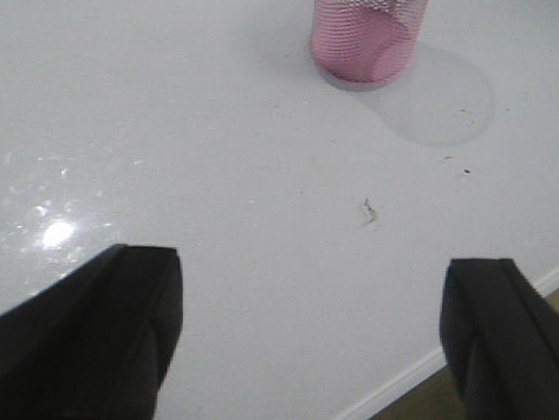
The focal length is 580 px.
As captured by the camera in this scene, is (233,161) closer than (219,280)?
No

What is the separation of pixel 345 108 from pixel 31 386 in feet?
1.180

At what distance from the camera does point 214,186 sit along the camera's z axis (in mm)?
388

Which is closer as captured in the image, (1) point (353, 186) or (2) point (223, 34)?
(1) point (353, 186)

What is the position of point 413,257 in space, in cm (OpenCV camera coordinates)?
(8.4, 3.0, 36.4)

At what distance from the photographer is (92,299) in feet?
0.318

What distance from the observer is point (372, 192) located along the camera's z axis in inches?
15.15

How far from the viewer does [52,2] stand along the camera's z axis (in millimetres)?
463

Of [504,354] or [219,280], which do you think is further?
[219,280]

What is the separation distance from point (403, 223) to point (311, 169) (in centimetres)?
7.1

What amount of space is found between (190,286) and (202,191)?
65 millimetres

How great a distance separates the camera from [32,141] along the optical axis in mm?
405

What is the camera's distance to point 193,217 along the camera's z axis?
0.378m

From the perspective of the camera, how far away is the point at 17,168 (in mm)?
395

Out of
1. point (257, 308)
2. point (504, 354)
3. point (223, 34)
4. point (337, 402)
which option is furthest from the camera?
point (223, 34)

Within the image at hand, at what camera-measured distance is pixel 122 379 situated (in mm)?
81

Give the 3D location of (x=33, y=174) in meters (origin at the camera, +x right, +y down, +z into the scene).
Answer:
(-0.160, -0.024, 0.393)

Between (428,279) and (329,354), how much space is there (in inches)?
3.01

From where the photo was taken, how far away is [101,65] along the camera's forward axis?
17.11 inches

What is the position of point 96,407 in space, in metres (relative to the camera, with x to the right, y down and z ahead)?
(-0.023, 0.024, 0.077)

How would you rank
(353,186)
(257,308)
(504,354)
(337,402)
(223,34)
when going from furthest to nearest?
(223,34), (353,186), (257,308), (337,402), (504,354)

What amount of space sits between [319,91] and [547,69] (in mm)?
180

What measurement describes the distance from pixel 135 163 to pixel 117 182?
17 millimetres
